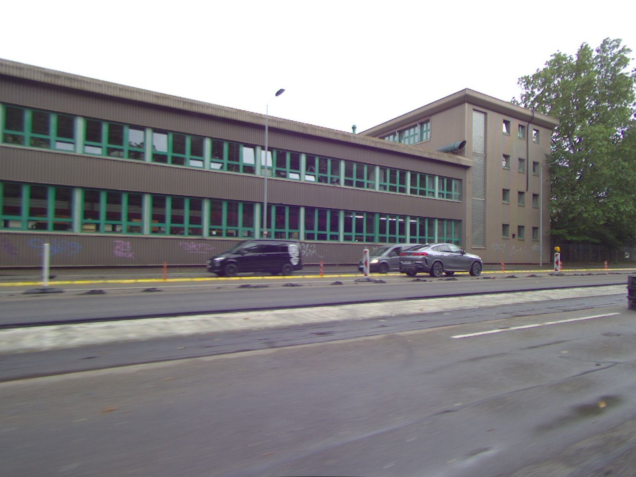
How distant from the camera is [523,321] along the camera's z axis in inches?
306

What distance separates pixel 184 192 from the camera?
25.3m

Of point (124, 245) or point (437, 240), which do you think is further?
point (437, 240)

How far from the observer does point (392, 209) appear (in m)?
34.1

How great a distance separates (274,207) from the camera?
2841 cm

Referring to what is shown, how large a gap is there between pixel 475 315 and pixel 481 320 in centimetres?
61

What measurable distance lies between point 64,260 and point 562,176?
48.4 m

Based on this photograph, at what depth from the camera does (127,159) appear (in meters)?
23.5

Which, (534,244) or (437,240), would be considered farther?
(534,244)

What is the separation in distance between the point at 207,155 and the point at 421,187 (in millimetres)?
25729

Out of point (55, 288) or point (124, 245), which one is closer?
point (55, 288)

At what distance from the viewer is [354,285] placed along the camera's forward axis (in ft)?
40.5

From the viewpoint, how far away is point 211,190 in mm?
26011

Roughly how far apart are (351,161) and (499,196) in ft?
63.8

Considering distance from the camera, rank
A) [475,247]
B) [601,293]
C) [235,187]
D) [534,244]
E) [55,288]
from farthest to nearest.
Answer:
1. [534,244]
2. [475,247]
3. [235,187]
4. [601,293]
5. [55,288]

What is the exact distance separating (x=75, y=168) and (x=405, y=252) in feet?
61.2

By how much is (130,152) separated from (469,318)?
22.7 meters

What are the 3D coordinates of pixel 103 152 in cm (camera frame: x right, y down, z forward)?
(-1245, -480, 2288)

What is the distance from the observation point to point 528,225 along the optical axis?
4473 centimetres

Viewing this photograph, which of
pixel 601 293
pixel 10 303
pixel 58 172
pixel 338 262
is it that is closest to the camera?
pixel 10 303

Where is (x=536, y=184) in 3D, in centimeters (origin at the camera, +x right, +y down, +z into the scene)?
(2561, -604, 4567)

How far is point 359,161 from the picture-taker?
32.4 metres

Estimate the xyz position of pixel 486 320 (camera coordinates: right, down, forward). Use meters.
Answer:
(3.38, 1.57, 7.79)
